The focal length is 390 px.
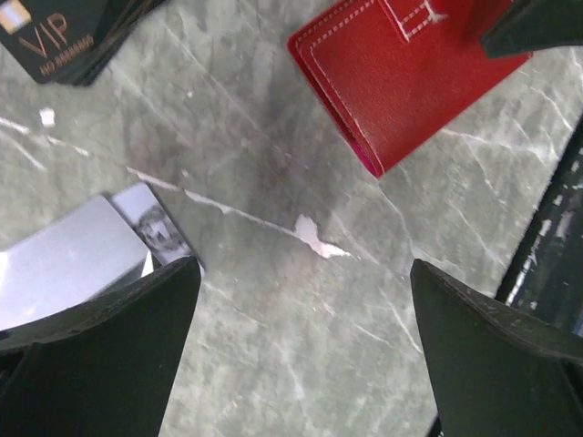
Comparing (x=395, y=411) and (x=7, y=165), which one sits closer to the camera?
(x=7, y=165)

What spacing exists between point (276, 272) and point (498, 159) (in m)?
0.142

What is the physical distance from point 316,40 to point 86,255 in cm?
14.2

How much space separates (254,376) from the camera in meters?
0.216

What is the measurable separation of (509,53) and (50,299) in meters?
0.229

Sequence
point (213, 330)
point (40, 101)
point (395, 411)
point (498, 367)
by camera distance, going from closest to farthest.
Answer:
point (498, 367) < point (40, 101) < point (213, 330) < point (395, 411)

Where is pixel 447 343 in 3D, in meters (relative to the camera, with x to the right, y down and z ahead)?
(0.042, 0.033, 0.101)

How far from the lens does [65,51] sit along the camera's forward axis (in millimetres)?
170

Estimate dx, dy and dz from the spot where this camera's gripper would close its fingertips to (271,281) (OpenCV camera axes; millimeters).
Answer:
(-15, 15, 59)

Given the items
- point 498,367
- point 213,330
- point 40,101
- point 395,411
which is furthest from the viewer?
point 395,411

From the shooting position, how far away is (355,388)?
0.229 meters

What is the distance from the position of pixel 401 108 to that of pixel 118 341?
15.0cm

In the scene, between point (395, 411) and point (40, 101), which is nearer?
point (40, 101)

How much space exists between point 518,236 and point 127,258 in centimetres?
21.9

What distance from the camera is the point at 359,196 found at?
0.207 m

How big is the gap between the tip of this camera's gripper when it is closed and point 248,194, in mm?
63

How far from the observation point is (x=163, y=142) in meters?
0.186

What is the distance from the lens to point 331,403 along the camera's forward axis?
0.228 metres

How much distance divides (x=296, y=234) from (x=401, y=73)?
93mm

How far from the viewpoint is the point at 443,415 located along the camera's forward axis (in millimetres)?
105

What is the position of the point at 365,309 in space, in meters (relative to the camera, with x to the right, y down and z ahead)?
(0.042, 0.051, 0.220)

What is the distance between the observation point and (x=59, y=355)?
0.072m

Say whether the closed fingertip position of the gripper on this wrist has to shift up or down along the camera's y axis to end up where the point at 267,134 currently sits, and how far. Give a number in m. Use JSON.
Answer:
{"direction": "up", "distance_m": 0.059}

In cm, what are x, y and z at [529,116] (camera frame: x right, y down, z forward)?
(13.7, -5.9, 21.6)

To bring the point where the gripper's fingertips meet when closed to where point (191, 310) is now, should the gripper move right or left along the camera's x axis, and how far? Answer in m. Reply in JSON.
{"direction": "left", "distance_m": 0.040}

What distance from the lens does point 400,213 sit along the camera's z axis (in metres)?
0.213
